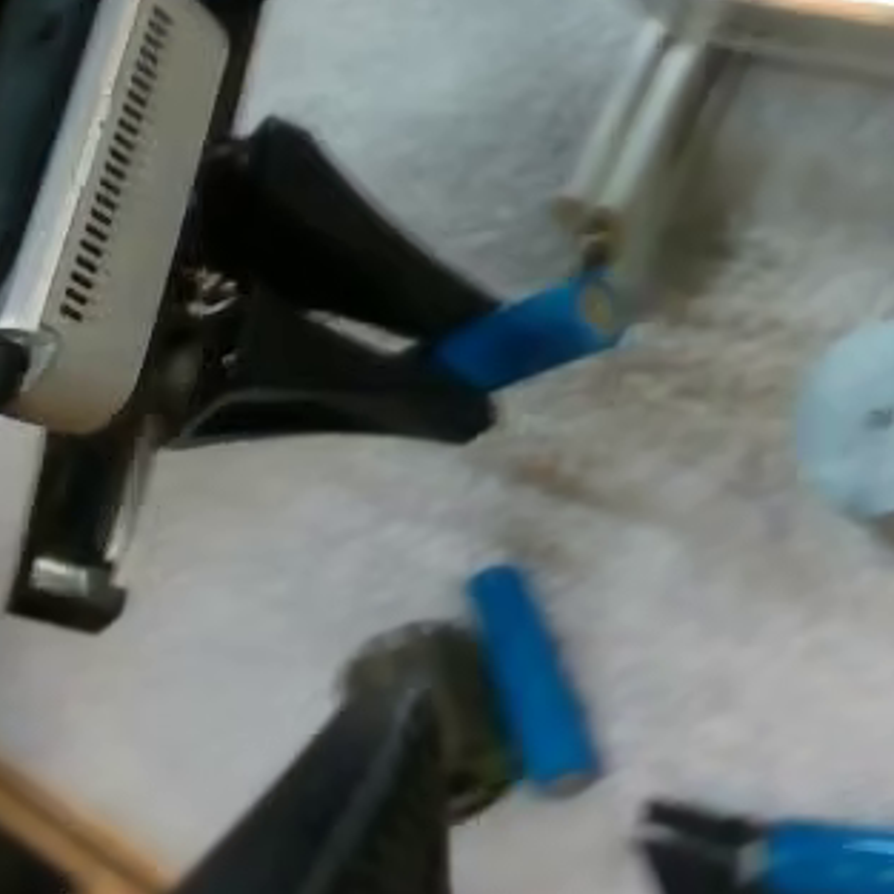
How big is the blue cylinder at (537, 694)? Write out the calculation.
Real size ≈ 6.6 cm
Endpoints: (492, 566), (572, 793)
Apparent size = √((572 - 492)² + (793 - 566)²) = 241 px
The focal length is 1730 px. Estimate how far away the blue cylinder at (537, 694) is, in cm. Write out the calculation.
Distance = focal length × real size / apparent size = 1730 × 6.6 / 241 = 47.4 cm
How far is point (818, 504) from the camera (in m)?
0.445
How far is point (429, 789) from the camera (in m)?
0.104
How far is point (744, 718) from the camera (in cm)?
43.4
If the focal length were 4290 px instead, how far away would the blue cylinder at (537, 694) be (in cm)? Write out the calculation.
Distance = focal length × real size / apparent size = 4290 × 6.6 / 241 = 117.5 cm
